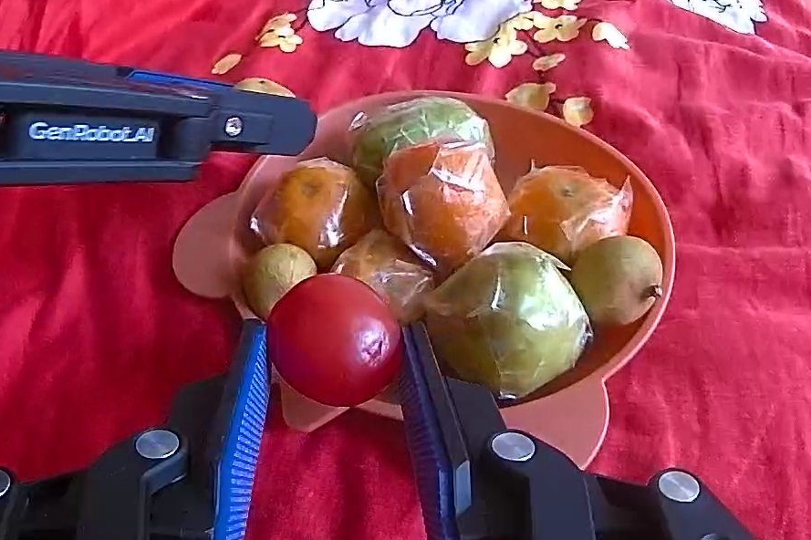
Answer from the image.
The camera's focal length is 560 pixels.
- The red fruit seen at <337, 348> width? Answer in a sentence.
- The red fruit seen at <337, 348> is roughly 3.0 cm across.
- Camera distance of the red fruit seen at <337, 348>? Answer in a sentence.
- The red fruit seen at <337, 348> lies at roughly 11.3 cm from the camera.
